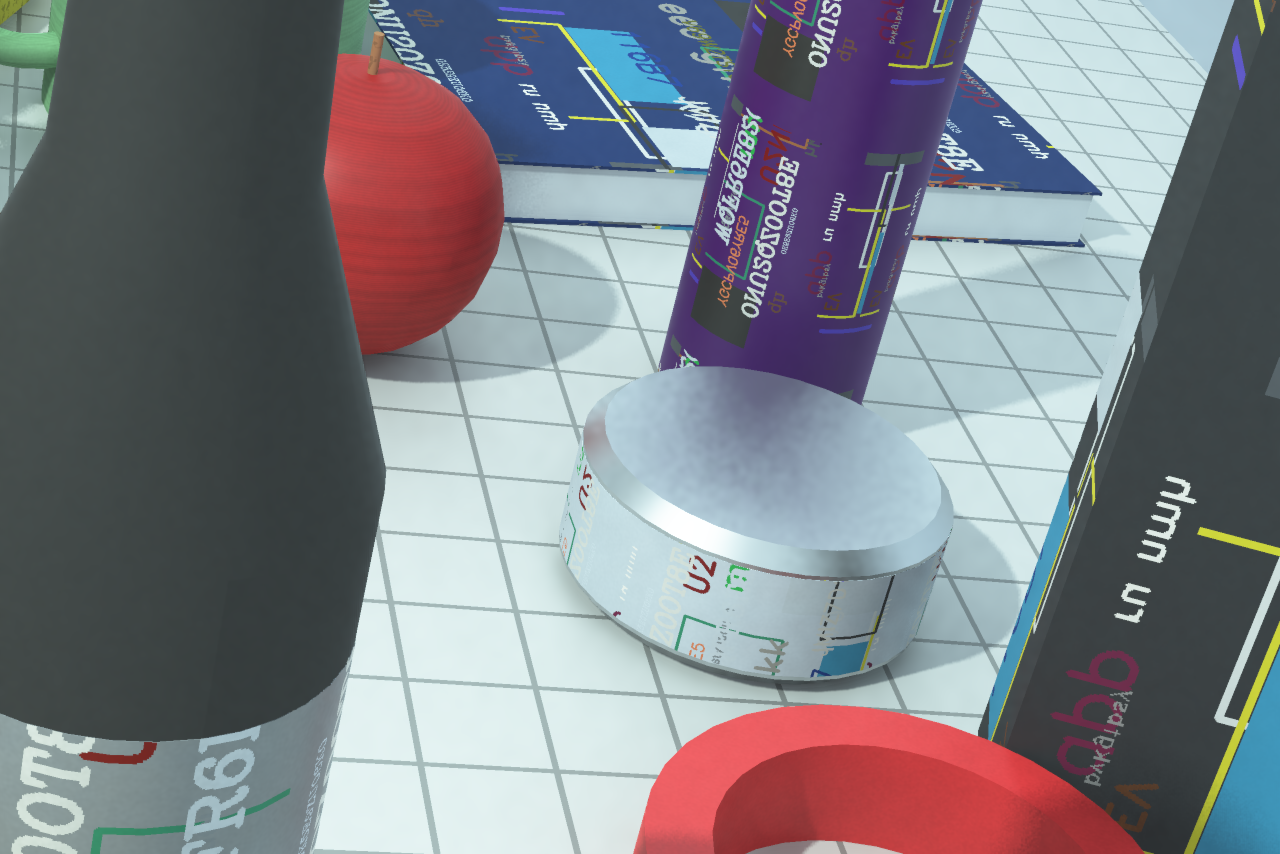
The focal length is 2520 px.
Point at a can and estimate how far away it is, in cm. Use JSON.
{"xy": [754, 524], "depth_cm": 53.1}
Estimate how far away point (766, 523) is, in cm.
53.3
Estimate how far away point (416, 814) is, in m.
0.480
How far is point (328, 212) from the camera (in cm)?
29.5
